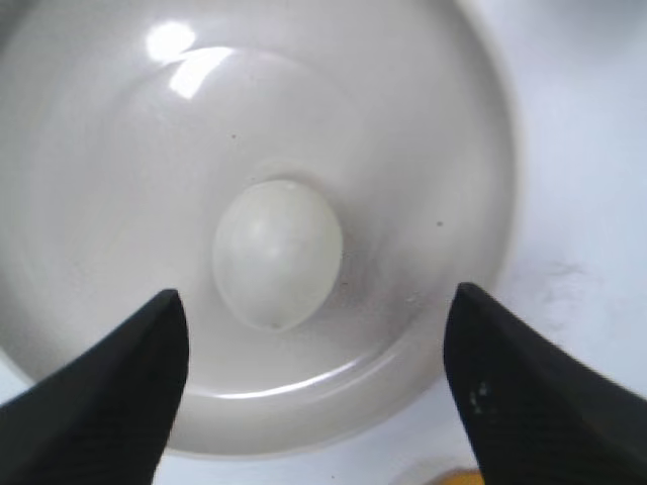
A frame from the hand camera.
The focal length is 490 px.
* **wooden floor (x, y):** Not in view
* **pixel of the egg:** column 278, row 254
